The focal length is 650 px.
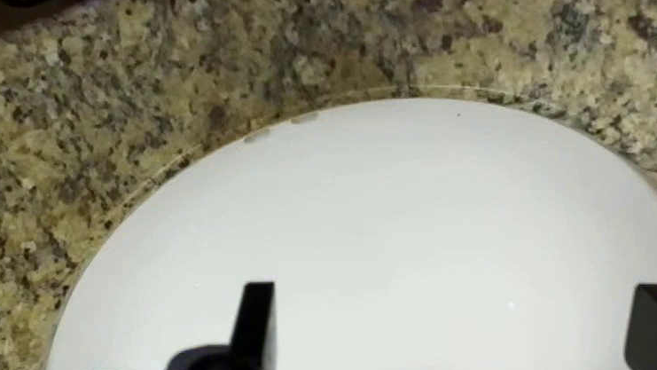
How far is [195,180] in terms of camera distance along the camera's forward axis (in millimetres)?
378

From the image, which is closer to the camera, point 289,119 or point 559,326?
point 289,119

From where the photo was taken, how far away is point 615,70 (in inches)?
14.57

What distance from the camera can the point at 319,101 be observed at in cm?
36.7

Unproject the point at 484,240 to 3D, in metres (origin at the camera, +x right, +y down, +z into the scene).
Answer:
(0.094, 0.033, 0.390)

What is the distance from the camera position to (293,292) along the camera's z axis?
0.387m

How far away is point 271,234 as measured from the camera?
0.382 m

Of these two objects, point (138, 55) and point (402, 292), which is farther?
point (402, 292)

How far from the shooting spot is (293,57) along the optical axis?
36.3 cm

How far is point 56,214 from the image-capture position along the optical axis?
1.221ft

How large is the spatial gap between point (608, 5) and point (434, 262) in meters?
0.173

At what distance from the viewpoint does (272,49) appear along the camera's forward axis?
1.189 feet

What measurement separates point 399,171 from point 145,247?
0.510ft

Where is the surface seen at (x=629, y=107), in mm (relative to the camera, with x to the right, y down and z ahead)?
(172, -44, 373)

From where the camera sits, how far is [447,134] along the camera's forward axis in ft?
1.227

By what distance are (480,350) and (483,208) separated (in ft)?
0.299

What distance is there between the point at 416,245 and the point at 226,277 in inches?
4.53

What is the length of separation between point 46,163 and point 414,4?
0.223 meters

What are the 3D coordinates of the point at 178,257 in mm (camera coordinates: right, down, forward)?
(-89, 43, 384)

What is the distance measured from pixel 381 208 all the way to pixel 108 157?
158mm
